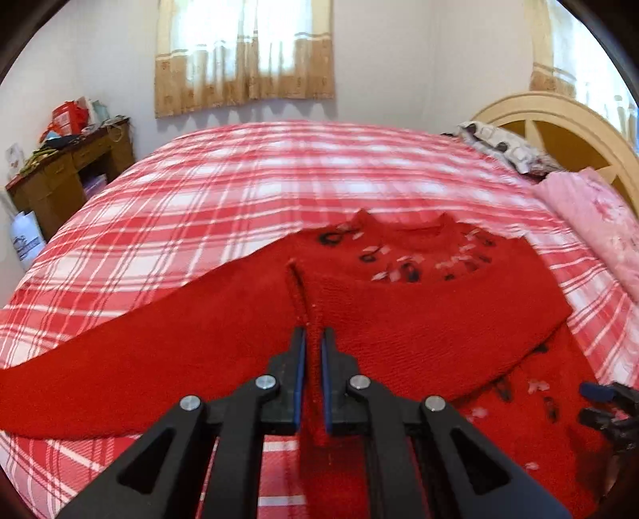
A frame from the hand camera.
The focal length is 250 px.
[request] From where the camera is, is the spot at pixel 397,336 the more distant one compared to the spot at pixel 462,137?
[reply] no
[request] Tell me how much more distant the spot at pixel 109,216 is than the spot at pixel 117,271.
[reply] approx. 0.091 m
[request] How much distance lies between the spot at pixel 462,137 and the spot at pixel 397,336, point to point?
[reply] approx. 1.431 m
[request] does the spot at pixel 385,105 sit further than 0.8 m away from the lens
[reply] yes
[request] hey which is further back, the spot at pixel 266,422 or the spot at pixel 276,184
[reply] the spot at pixel 276,184
